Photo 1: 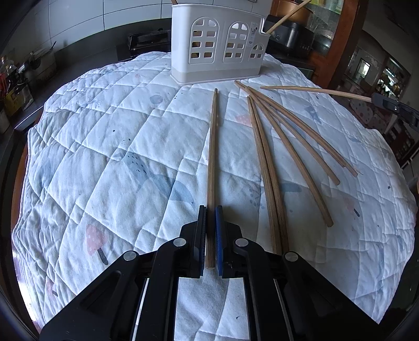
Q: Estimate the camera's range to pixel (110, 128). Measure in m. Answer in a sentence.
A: In this image, the depth of pixel (110, 128) is roughly 0.171 metres.
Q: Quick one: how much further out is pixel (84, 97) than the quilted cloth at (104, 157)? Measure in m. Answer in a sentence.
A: Depth-wise, pixel (84, 97) exceeds the quilted cloth at (104, 157) by 0.068 metres.
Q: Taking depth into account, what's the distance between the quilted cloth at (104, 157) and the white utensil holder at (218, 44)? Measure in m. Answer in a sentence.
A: Going straight from the quilted cloth at (104, 157) to the white utensil holder at (218, 44) covers 0.234 metres.
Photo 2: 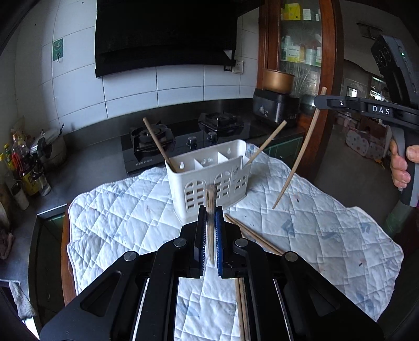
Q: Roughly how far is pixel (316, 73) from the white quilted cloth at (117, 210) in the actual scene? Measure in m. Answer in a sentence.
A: The segment joining pixel (316, 73) and the white quilted cloth at (117, 210) has a length of 1.337 metres.
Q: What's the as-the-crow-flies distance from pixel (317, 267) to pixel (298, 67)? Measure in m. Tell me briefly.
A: Straight-line distance, pixel (317, 267) to pixel (298, 67): 1.267 metres.
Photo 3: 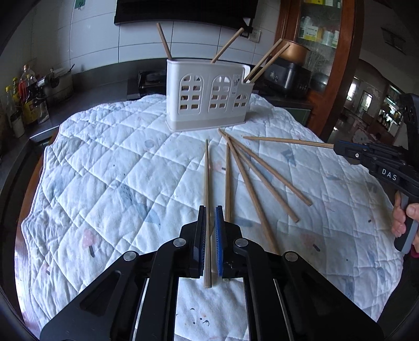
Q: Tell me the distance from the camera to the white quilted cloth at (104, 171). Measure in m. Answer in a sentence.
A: The white quilted cloth at (104, 171) appears at a camera distance of 0.218 metres.
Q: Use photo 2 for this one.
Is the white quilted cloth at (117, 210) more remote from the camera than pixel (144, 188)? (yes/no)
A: No
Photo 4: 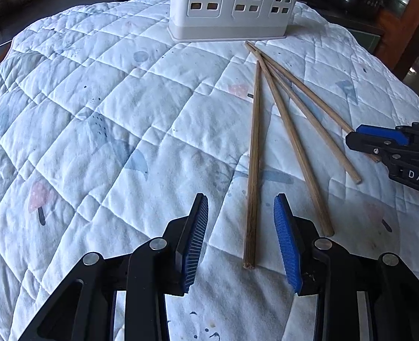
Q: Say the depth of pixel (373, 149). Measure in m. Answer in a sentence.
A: The range from the camera to pixel (373, 149) is 0.168 metres.
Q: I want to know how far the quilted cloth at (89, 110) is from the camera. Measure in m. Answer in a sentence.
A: The depth of the quilted cloth at (89, 110) is 0.194 metres.
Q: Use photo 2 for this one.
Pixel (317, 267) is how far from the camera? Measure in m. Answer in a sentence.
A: From where the picture was taken, pixel (317, 267) is about 0.240 metres away.
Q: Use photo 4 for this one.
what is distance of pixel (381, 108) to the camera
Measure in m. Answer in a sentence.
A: Pixel (381, 108) appears at a camera distance of 0.251 metres.
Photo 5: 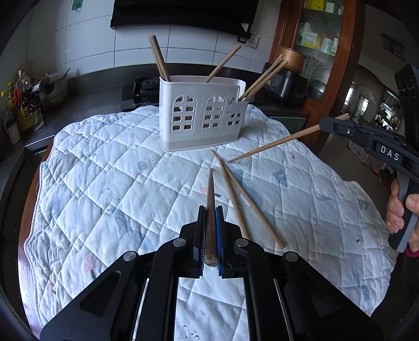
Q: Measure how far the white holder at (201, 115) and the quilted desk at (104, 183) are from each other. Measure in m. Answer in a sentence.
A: As the crow flies, the white holder at (201, 115) to the quilted desk at (104, 183) is 0.219 metres.
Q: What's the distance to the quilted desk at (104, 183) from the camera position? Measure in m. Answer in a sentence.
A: In camera coordinates, the quilted desk at (104, 183) has a depth of 0.234 metres.
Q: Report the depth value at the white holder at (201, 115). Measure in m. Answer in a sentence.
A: The camera sees the white holder at (201, 115) at a depth of 0.300 metres.
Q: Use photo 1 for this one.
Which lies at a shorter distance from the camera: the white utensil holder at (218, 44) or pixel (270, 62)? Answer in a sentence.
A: Between the white utensil holder at (218, 44) and pixel (270, 62), the lens is nearest to the white utensil holder at (218, 44).
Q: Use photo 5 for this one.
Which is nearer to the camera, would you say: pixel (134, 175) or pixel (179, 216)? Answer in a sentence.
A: Comparing pixel (134, 175) and pixel (179, 216), the smaller distance from the camera belongs to pixel (179, 216).
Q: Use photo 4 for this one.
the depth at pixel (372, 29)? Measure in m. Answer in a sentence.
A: The range from the camera to pixel (372, 29) is 0.668 metres.
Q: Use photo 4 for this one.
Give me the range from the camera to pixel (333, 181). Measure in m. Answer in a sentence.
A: The depth of pixel (333, 181) is 0.175 metres.
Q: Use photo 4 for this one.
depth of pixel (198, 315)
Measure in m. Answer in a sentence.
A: The camera depth at pixel (198, 315) is 0.116 metres.
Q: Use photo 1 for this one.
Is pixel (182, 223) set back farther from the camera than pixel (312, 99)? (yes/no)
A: No
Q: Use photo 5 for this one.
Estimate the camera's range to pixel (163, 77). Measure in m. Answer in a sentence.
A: Along the camera's viewing axis, pixel (163, 77) is 0.230 metres out.
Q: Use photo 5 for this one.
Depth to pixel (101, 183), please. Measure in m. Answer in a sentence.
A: Seen from the camera, pixel (101, 183) lies at a depth of 0.234 metres.
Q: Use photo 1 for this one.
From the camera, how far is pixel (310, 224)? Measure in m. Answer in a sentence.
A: Relative to the camera, pixel (310, 224) sits at a depth of 0.127 metres.
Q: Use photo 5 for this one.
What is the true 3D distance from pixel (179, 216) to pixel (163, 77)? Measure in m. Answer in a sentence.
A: The segment joining pixel (179, 216) and pixel (163, 77) has a length of 0.224 metres.
